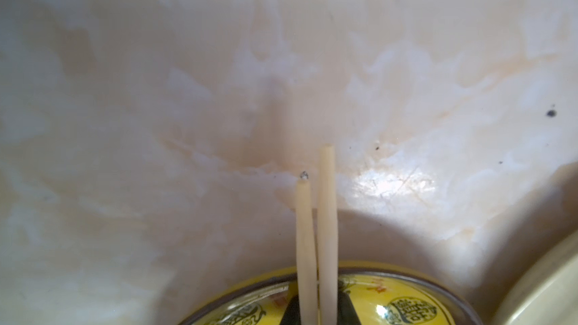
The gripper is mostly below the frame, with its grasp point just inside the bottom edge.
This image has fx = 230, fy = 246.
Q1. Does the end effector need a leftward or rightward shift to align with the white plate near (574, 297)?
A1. Hmm, right.

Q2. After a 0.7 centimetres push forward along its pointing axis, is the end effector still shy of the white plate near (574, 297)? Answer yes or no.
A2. Yes

